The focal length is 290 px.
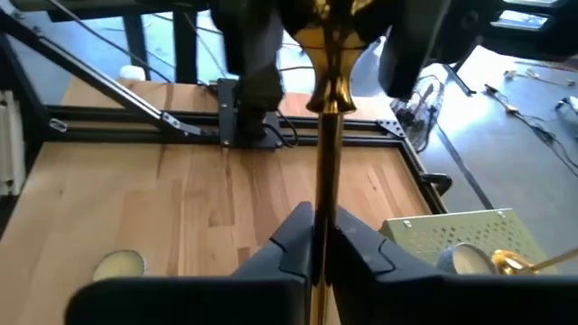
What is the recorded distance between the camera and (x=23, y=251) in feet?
1.29

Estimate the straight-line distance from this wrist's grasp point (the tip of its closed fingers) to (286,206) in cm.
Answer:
44.0

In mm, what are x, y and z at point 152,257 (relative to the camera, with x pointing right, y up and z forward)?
(-211, -141, 430)

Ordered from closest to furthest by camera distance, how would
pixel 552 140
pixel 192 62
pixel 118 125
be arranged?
pixel 118 125
pixel 192 62
pixel 552 140

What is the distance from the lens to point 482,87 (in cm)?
305.5

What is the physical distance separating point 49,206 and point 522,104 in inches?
149.50

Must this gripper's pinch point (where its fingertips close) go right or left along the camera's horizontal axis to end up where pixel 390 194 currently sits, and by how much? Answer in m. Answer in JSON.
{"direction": "right", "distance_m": 0.193}

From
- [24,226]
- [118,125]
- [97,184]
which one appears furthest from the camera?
[118,125]

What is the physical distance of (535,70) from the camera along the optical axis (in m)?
3.65

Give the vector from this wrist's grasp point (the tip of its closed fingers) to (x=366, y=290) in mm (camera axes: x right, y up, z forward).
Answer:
(5, -9, -47)

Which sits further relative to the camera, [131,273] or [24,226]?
[24,226]

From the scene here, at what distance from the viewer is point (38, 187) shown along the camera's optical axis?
1.494 ft

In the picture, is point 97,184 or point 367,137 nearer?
point 97,184

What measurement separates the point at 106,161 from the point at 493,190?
7.651 ft

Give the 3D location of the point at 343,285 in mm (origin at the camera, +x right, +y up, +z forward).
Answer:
(13, -33, 78)

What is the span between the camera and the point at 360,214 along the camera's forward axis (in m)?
0.57

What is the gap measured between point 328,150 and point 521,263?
1.395 ft

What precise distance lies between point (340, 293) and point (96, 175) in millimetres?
539

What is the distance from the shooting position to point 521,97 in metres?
3.10

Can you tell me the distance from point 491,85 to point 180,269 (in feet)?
11.96

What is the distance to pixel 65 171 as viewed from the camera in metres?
0.48

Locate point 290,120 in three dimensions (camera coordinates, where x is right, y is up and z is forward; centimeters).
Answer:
(-1.0, 9.7, 67.4)

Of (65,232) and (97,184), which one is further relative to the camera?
(97,184)

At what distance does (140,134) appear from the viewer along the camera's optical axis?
550mm

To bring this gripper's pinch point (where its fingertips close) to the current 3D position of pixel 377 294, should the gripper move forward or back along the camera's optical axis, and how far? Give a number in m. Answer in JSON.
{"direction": "back", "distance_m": 0.053}

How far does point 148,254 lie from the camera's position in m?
0.43

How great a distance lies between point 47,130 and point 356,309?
0.61m
